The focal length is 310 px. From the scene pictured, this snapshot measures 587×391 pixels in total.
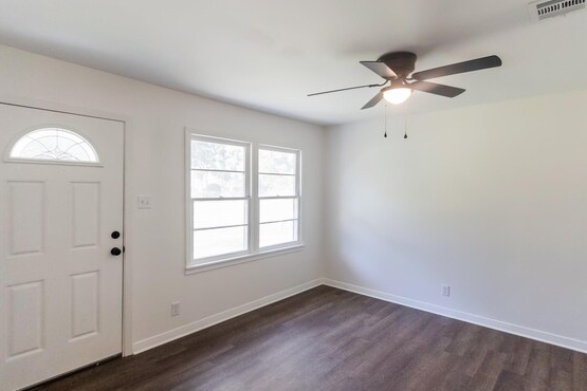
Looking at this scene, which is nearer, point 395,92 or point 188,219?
point 395,92

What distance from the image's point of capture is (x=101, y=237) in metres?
2.71

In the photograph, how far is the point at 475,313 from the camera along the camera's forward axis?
3.55m

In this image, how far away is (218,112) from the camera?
3538 millimetres

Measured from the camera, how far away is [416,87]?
232cm

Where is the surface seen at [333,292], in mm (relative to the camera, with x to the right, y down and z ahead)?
(611, 1461, 4628)

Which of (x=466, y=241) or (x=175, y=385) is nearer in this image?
(x=175, y=385)

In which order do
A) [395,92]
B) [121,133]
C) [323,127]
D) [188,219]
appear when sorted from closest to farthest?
1. [395,92]
2. [121,133]
3. [188,219]
4. [323,127]

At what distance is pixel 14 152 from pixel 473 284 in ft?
14.9

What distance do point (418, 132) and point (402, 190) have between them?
0.78m

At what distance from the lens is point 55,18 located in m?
1.87

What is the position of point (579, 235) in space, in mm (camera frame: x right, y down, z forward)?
(2804, 389, 2953)

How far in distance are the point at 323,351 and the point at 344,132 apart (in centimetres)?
309

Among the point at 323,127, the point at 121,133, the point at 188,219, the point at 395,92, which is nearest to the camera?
the point at 395,92

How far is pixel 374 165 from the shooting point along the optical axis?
440 cm

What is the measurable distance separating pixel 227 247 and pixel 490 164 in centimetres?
319

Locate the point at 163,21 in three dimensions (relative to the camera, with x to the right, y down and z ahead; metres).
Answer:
(-0.77, -1.04, 1.88)

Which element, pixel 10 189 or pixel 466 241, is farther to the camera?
pixel 466 241

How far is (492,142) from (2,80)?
14.6 feet

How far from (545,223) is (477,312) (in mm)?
1240

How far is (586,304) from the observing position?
291 centimetres

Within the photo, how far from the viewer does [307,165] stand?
4.71 metres

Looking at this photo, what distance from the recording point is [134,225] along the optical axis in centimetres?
290
